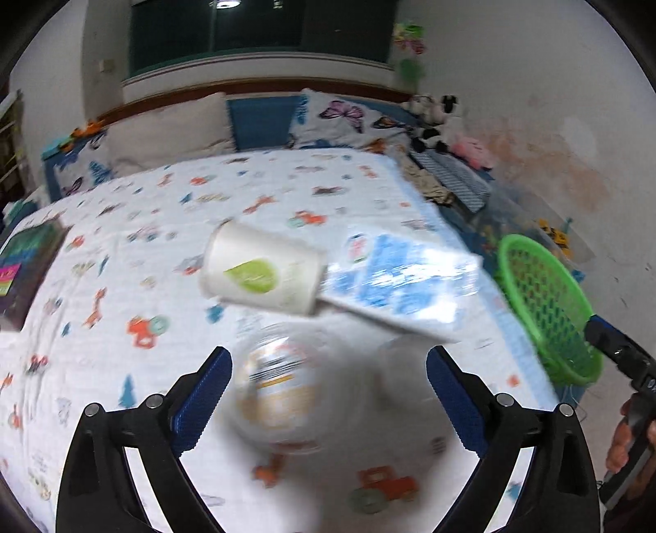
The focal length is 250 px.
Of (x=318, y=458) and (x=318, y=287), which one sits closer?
(x=318, y=458)

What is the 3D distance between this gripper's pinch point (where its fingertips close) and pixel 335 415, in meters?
0.066

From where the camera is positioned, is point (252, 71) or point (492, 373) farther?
point (252, 71)

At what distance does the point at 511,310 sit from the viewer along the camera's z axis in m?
0.231

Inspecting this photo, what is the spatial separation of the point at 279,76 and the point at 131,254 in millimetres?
1788

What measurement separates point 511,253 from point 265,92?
142.6 cm

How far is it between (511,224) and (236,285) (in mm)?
858

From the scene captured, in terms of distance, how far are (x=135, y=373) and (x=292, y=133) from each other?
1.132 m

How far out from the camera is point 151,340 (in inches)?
6.85

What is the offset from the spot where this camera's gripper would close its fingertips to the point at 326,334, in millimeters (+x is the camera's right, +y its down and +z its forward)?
(0, 10, 71)

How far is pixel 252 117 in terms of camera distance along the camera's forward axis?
3.155 feet

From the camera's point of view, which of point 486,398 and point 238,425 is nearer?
point 486,398

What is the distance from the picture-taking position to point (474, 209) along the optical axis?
0.859 m

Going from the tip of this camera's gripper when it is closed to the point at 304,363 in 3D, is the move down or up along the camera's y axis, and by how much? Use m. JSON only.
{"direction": "down", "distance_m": 0.028}

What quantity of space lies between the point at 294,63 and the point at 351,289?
6.262 ft

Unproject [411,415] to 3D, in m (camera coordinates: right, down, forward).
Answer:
(0.062, 0.101, 0.159)

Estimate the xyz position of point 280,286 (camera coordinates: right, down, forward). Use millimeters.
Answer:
(-33, 5, 174)

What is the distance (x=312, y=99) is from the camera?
0.938m

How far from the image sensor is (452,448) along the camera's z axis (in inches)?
5.50

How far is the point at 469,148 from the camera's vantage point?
932 millimetres

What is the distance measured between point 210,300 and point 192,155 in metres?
0.964

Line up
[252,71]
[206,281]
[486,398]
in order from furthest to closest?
[252,71], [206,281], [486,398]

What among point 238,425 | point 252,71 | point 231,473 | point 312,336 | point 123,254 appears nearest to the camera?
point 231,473

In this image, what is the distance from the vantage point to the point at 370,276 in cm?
17.9

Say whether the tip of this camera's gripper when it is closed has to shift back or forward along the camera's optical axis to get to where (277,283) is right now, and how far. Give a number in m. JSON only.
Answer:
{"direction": "forward", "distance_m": 0.043}

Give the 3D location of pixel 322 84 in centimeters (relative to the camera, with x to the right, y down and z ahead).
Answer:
(-2.7, -114.1, 116.1)

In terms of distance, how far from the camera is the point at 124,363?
0.505ft
